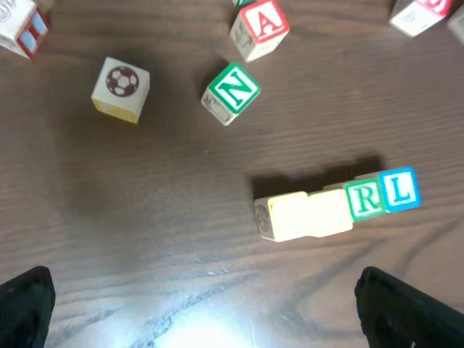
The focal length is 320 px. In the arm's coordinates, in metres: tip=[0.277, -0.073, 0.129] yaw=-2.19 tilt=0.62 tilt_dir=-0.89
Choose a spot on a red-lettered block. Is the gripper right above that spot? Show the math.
Red-lettered block: pixel (416, 14)
Where the gripper would land: (165, 246)
Error right in the picture ≈ 0.207 m
Error up in the picture ≈ 0.194 m
Picture right, in the arm's axes = (cos(yaw), sin(yaw)) = (cos(-2.19), sin(-2.19)) = (-0.580, -0.814)
Picture up, in the arm's axes = (-sin(yaw), cos(yaw)) = (0.814, -0.580)
Move = error right · picture right + error up · picture up = 0.207 · (-0.580, -0.814) + 0.194 · (0.814, -0.580) = (0.038, -0.281) m
Goal = tip + move = (0.277, -0.073) + (0.038, -0.281) = (0.315, -0.354) m
Length of the move = √(0.038² + (-0.281)²) = 0.284 m
Lined up (within 0.02 m)? 0.284 ≥ 0.02, so no
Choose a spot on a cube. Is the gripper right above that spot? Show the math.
Cube: pixel (124, 81)
Where the gripper would land: (165, 246)
Error right in the picture ≈ -0.032 m
Error up in the picture ≈ 0.109 m
Picture right, in the arm's axes = (cos(yaw), sin(yaw)) = (cos(-2.19), sin(-2.19)) = (-0.580, -0.814)
Picture up, in the arm's axes = (-sin(yaw), cos(yaw)) = (0.814, -0.580)
Move = error right · picture right + error up · picture up = -0.032 · (-0.580, -0.814) + 0.109 · (0.814, -0.580) = (0.107, -0.037) m
Goal = tip + move = (0.277, -0.073) + (0.107, -0.037) = (0.384, -0.110) m
Length of the move = √(0.107² + (-0.037)²) = 0.113 m
Lined up (within 0.02 m)? 0.113 ≥ 0.02, so no
